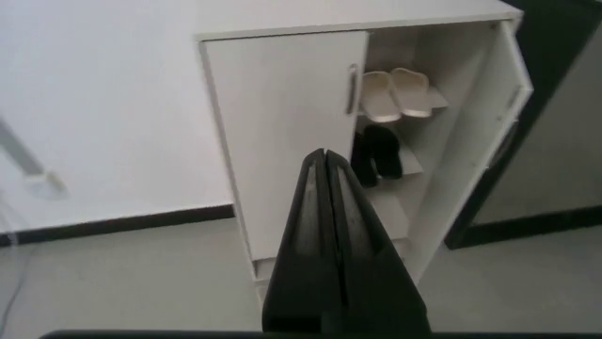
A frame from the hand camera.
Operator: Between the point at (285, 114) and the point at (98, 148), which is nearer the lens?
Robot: The point at (285, 114).
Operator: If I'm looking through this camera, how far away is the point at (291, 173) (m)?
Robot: Approximately 0.589m.
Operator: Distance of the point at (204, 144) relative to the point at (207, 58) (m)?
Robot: Approximately 0.447m.
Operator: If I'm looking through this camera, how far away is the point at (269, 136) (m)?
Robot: Approximately 0.515m.
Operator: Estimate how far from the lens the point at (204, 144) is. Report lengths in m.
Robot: Approximately 0.826m.
